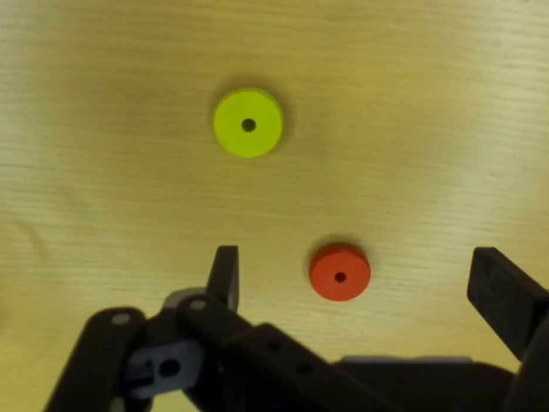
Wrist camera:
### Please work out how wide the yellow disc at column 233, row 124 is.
About 3.7 cm.

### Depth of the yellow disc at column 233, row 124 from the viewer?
About 22.5 cm.

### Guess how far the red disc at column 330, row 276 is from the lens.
About 26.4 cm.

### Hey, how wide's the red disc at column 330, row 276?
About 3.7 cm.

